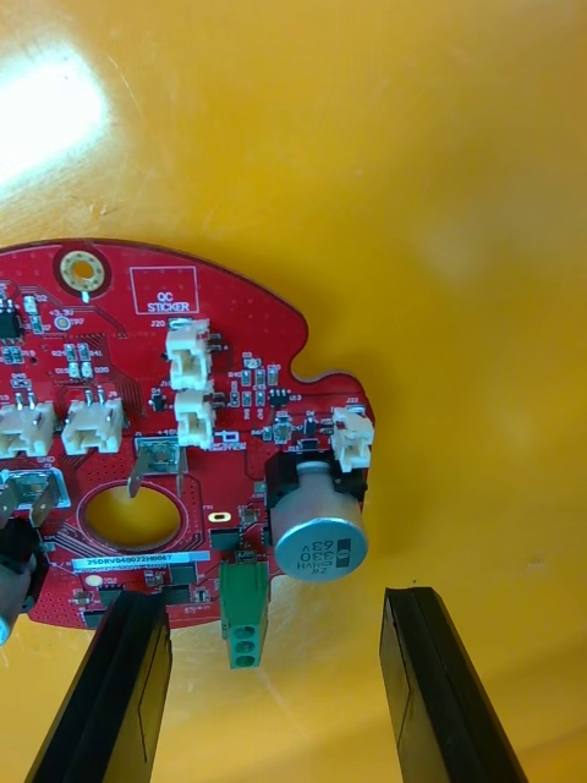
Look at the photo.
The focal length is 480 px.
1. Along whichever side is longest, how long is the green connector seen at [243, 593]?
0.8 inches.
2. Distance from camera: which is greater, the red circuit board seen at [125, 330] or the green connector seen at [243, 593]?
The green connector.
